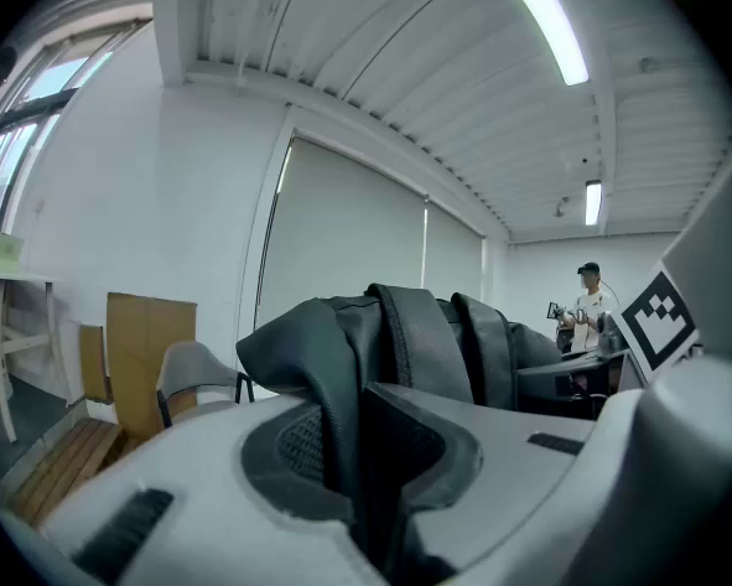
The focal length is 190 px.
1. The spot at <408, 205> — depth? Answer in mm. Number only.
2055
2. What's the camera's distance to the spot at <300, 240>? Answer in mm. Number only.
1414
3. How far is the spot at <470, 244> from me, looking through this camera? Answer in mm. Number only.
2847
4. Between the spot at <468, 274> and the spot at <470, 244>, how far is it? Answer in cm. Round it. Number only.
50
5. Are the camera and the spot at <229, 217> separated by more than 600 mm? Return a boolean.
true
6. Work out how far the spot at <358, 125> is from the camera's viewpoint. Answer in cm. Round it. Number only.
138
